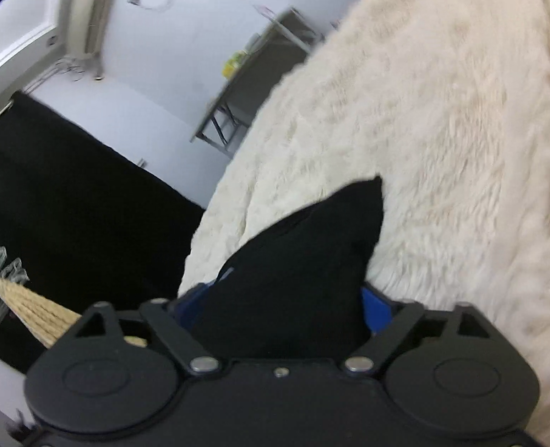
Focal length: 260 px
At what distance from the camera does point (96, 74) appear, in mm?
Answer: 1628mm
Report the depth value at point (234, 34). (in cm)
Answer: 134.9cm
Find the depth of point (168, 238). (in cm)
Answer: 158.3cm
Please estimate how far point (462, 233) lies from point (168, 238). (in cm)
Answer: 167.2cm
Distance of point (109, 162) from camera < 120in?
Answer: yes
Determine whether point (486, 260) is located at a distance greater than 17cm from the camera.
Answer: no
